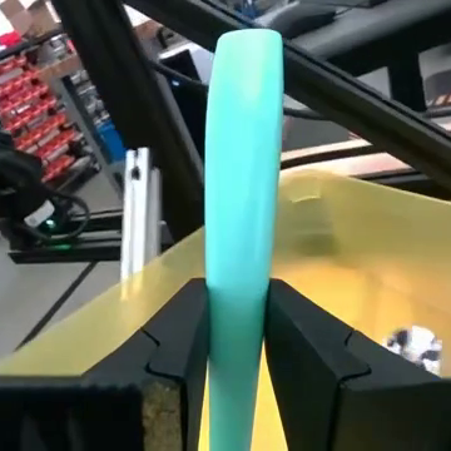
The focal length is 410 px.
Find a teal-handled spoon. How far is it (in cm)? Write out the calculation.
Location: (243, 149)
Endpoints: (204, 238), (273, 241)
Apparent span = √((273 - 204)² + (241 - 238)²) = 69 px
Real span ≈ 1.6 cm
Depth = focal length · real span / apparent span = 410 · 1.6 / 69 = 9.5 cm
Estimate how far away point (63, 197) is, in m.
0.494
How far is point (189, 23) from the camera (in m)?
0.225
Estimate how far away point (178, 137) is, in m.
0.293
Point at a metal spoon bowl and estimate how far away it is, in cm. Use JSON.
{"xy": [412, 341], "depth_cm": 19.7}
